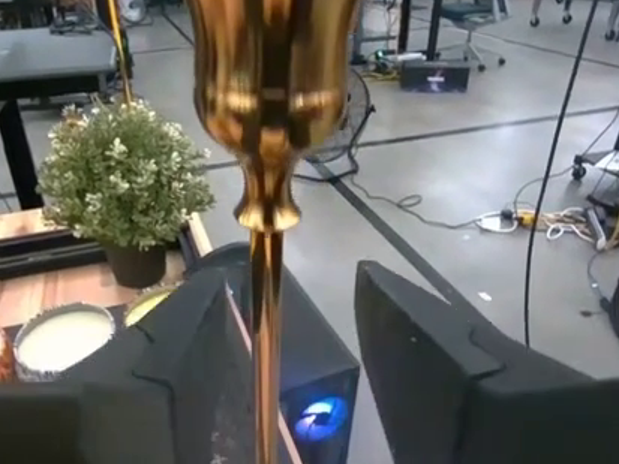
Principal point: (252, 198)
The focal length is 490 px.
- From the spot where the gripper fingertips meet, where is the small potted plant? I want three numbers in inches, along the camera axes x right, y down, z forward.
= (-5.2, -1.2, 14.4)
